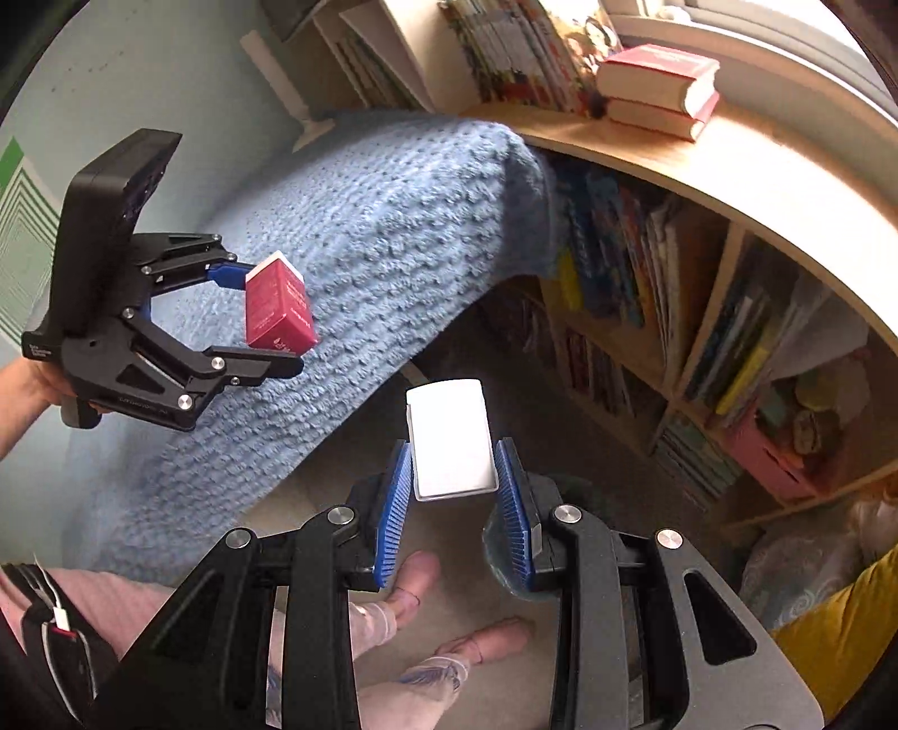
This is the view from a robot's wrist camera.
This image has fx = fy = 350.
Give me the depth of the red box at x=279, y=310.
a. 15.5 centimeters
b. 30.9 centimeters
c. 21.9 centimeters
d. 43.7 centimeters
a. 15.5 centimeters

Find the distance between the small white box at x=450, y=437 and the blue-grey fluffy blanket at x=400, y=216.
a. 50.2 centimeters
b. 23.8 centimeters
b. 23.8 centimeters

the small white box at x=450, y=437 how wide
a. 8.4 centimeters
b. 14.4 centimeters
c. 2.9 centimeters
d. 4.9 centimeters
c. 2.9 centimeters

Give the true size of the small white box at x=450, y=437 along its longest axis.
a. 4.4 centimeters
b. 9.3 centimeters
a. 4.4 centimeters

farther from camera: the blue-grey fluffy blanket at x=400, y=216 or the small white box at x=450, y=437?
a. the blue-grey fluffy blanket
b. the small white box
a. the blue-grey fluffy blanket

